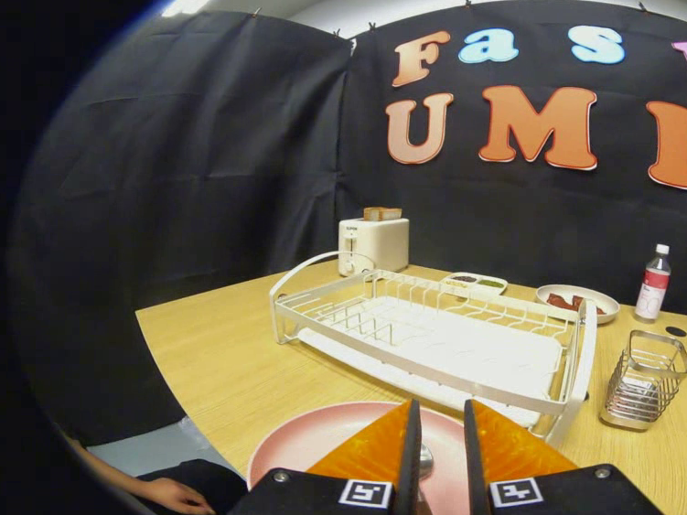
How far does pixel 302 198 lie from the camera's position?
3.593ft

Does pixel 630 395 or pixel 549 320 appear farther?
pixel 549 320

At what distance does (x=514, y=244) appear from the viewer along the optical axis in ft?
2.355

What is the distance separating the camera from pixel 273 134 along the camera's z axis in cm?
98.5

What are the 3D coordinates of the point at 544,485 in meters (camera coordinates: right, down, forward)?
(0.047, 0.072, 0.044)

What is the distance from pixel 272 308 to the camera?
0.399 meters

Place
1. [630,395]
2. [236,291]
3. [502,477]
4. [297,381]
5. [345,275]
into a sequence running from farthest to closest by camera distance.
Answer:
1. [345,275]
2. [236,291]
3. [297,381]
4. [630,395]
5. [502,477]

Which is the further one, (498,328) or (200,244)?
(200,244)

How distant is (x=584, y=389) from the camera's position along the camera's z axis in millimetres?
124

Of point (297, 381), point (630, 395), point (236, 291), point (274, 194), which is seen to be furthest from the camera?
point (274, 194)

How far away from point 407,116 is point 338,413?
100.9cm

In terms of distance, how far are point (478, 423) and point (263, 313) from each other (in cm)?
47.2

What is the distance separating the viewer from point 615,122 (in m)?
0.455

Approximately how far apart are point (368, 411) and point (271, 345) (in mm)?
216

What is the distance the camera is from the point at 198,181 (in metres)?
0.866

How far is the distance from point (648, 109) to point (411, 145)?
760 mm

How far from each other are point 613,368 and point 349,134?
1.182 m

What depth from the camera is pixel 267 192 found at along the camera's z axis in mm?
1019

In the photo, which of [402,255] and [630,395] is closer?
[630,395]

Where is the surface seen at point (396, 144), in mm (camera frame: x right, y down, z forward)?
(157, -452, 965)

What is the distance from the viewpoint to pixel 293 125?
1022 mm

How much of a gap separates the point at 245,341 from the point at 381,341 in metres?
0.207

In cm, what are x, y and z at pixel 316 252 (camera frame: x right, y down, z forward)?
(-10.8, -2.1, 116.3)
